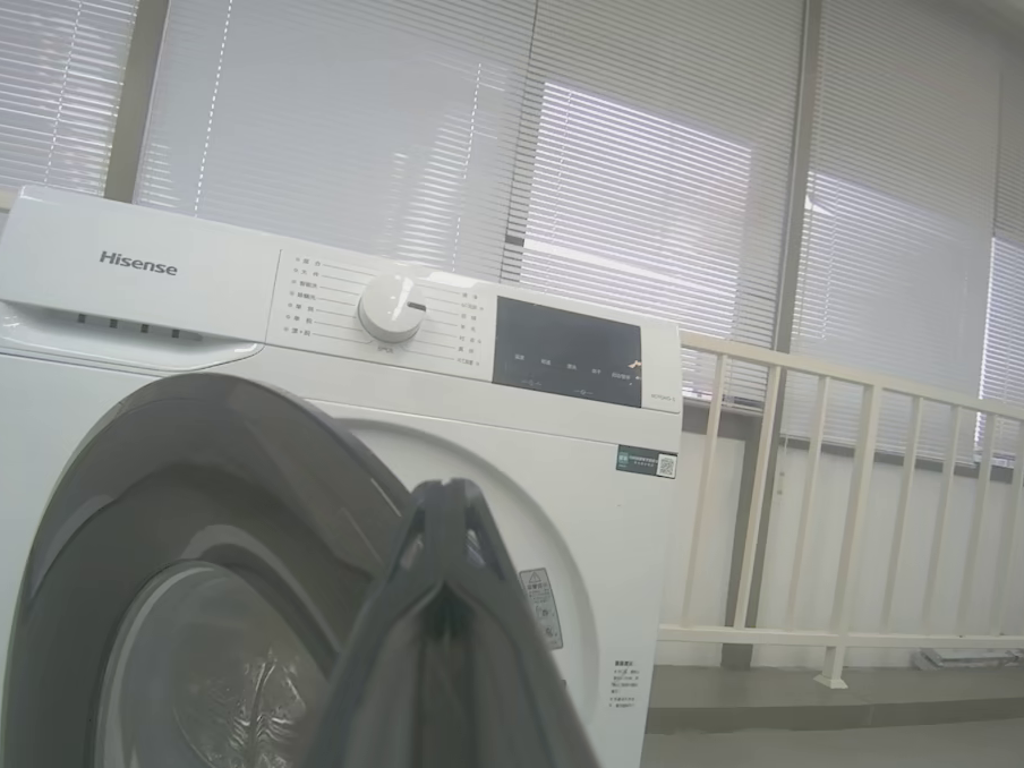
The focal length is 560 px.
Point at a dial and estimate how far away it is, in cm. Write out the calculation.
Pixel: (393, 307)
Edge pixels: (391, 274), (391, 342)
Span in the image = 342 - 274 = 68 px
Actual span ≈ 5.5 cm
Distance from the camera = focal length * actual span / span in the image = 560 * 5.5 / 68 = 45.3 cm
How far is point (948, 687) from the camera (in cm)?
145.2
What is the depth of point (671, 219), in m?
1.362
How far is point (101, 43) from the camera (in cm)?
109.1
